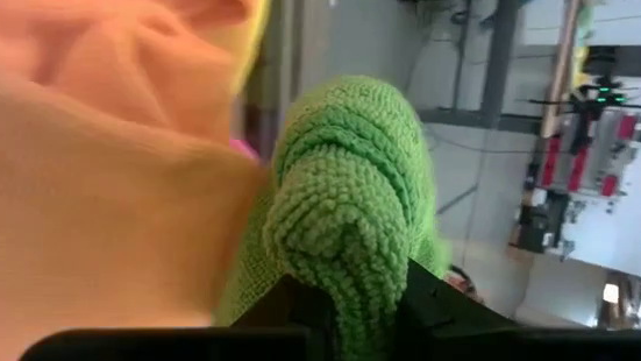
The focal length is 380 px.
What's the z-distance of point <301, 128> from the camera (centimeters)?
9.0 cm.
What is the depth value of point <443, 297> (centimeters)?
6.8 cm.
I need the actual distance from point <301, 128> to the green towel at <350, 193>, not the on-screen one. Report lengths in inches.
0.9 in.
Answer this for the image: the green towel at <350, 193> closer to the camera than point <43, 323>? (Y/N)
Y.
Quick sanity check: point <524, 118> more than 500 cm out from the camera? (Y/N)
N.
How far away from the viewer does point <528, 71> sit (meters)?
2.468 m.
